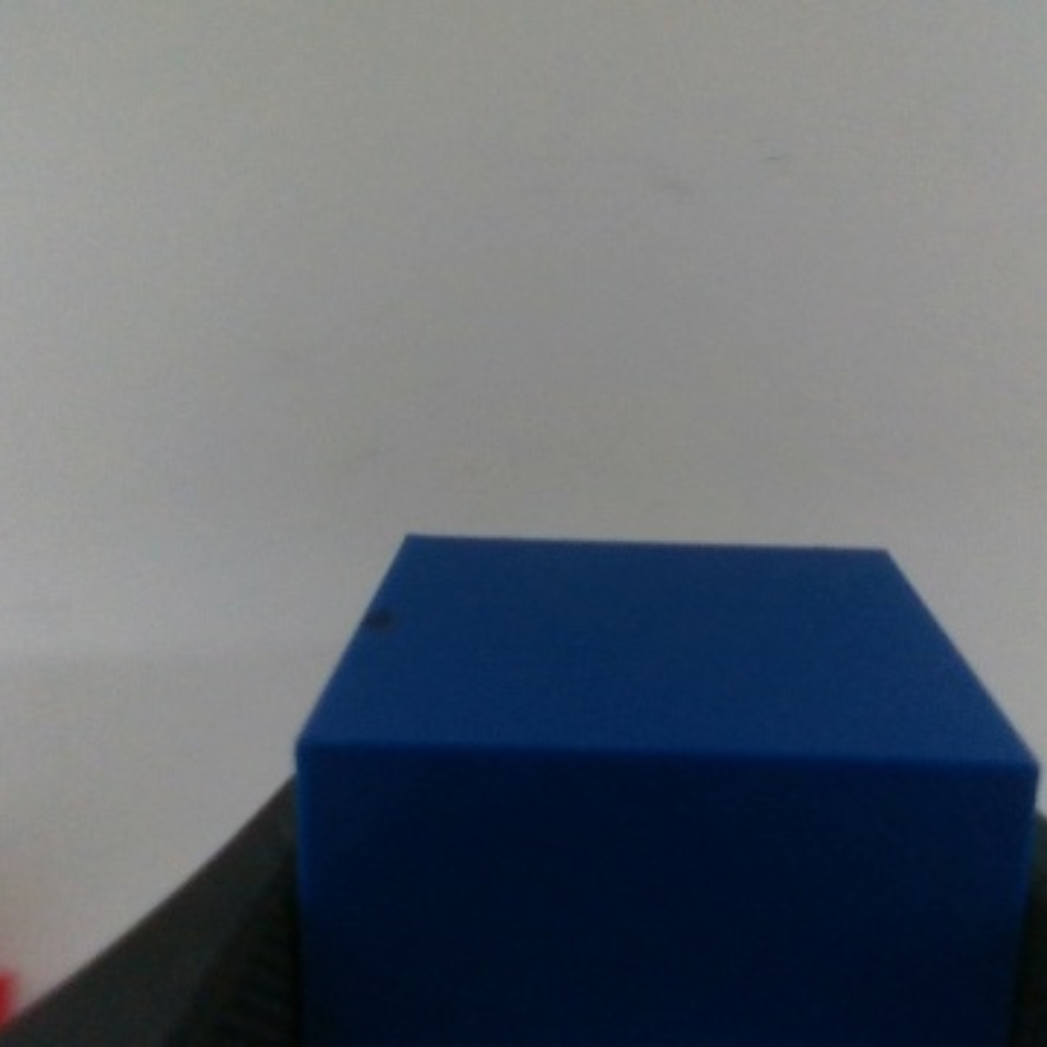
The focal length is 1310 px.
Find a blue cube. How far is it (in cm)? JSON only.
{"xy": [670, 766], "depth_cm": 10.7}
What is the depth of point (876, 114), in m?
0.399
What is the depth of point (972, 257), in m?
0.391
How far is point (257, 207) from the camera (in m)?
0.413
